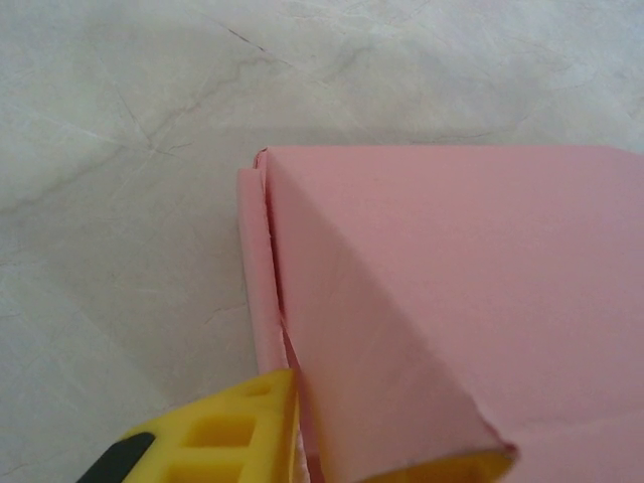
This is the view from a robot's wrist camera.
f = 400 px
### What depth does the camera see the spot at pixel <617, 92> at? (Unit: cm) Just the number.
27.4

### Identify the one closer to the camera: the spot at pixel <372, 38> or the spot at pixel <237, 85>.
spot at pixel <237, 85>

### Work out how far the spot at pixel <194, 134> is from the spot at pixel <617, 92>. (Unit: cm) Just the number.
29.2

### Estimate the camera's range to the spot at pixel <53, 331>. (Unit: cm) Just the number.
11.8

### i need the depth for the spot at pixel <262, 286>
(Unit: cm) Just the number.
12.3

